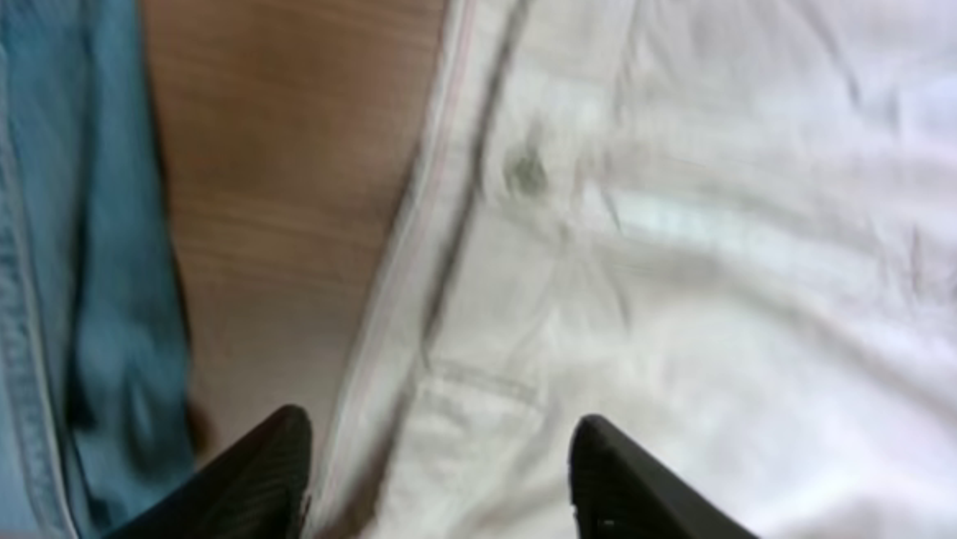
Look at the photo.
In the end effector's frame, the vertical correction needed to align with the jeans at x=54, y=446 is 7.4 cm down.
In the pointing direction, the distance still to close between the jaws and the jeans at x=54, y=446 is 6.6 cm.
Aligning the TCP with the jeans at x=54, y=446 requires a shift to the left.
